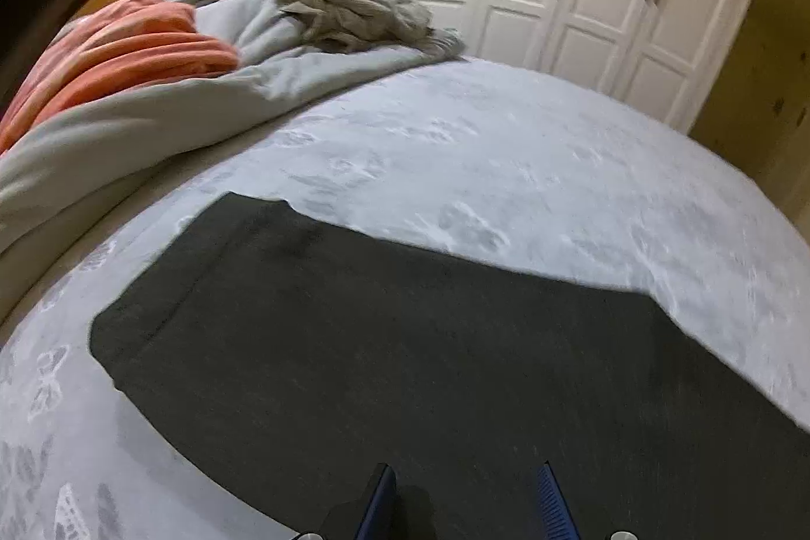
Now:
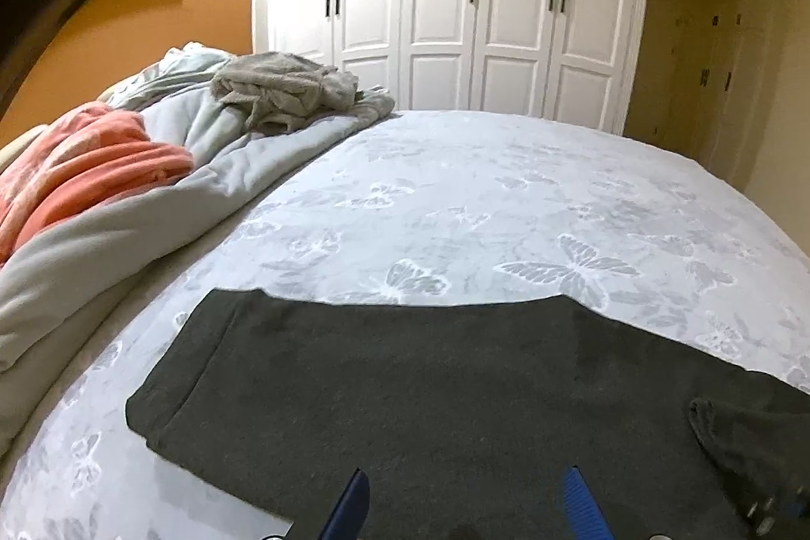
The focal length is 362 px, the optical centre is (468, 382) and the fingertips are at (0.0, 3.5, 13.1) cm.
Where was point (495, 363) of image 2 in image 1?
[556, 357]
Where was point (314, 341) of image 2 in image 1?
[338, 280]
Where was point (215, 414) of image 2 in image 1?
[193, 355]
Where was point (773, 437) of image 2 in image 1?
[809, 499]
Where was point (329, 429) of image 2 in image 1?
[340, 405]
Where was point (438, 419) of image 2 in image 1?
[483, 416]
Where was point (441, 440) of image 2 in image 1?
[482, 445]
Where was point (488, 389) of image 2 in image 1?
[548, 389]
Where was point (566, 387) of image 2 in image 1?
[631, 405]
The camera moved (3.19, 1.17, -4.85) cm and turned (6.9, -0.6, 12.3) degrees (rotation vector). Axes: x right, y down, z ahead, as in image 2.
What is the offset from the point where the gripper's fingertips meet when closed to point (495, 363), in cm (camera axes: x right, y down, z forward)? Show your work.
Same point in image 1: (556, 357)
Lens distortion: small
Corrected for the turn = (556, 357) rotated by (-6.9, 0.6, -12.3) degrees = (557, 382)
Disparity in x = 557 − 495 = 62 px
Pixels from centre = 557 − 468 = 89 px
Depth = (focal length × move right − pixels from centre × move ahead) ÷ disparity = (362 × 3.19 − 89 × (-4.85)) ÷ 62 = (1154.78 − (-431.65)) ÷ 62 = 1586.43 ÷ 62 = 25.6 cm
Right of the camera = (x − centre x) × depth ÷ focal length = (495 − 468) × 25.6 ÷ 362 = 1.9 cm
Down from the camera = (y − centre y) × depth ÷ focal length = (363 − 382) × 25.6 ÷ 362 = -1.3 cm
From the fingertips = (right, down, depth) − fingertips = (1.9, -1.3, 25.6) − (0.0, 3.5, 13.1) = (1.9, -4.8, 12.5) cm
Between the fingers? no
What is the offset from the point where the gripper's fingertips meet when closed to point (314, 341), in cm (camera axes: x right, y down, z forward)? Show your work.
Same point in image 1: (338, 280)
Lens distortion: too large to triangulate
Depth ≈ 25.2 cm
Right of the camera ≈ -11.5 cm
Down from the camera ≈ -3.1 cm
From the fingertips = (right, down, depth) − fingertips = (-11.5, -3.1, 25.2) − (0.0, 3.5, 13.1) = (-11.5, -6.6, 12.1) cm
Between the fingers? no
